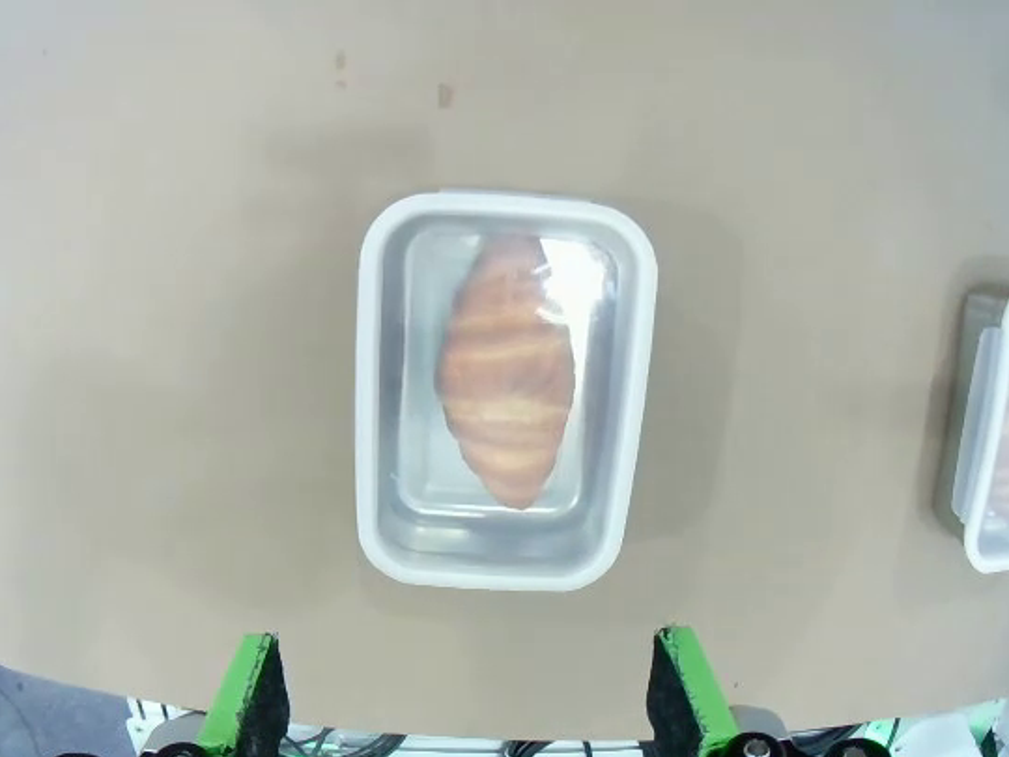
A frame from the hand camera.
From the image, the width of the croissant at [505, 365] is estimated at 6.8 cm.
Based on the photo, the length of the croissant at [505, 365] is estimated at 12.3 cm.
